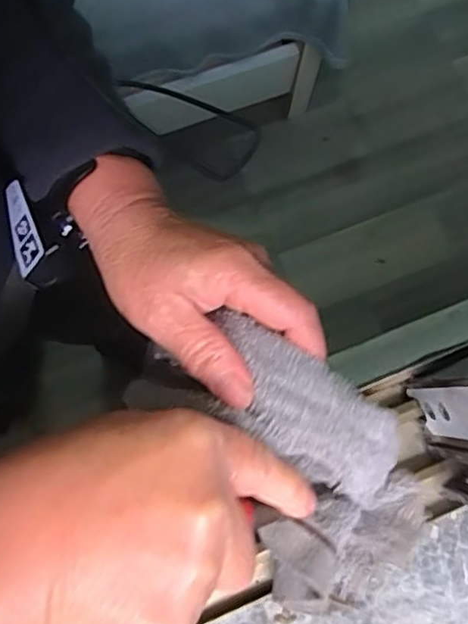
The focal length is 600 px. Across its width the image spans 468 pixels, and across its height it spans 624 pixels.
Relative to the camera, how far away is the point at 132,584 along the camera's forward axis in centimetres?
21.1

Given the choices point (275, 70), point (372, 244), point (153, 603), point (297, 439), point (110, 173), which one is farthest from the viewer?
point (372, 244)

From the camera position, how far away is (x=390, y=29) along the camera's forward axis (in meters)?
1.399

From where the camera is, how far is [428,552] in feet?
1.095

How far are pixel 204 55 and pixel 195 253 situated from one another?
2.463ft

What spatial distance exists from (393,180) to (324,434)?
47.11 inches

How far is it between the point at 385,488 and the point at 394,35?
137.8 cm

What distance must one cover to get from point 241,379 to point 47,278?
13.6cm

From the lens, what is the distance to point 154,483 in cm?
22.0

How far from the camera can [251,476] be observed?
0.256 m

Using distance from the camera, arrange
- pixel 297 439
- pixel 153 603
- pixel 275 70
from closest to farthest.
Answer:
1. pixel 153 603
2. pixel 297 439
3. pixel 275 70

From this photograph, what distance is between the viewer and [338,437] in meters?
0.274

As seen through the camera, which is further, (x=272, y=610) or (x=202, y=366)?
(x=272, y=610)

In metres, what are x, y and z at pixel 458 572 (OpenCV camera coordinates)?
(0.116, 0.131, 0.335)

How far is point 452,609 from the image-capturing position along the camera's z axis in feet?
1.092

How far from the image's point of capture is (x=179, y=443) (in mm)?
229

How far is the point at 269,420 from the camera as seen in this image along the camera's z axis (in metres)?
0.276

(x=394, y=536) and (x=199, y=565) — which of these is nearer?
(x=199, y=565)

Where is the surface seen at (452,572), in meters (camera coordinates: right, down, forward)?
(0.113, 0.131, 0.334)

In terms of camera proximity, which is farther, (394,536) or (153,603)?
(394,536)

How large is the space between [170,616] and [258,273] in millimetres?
135

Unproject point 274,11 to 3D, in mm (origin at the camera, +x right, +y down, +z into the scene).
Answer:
(67, -494, 923)

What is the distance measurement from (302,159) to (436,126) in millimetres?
346
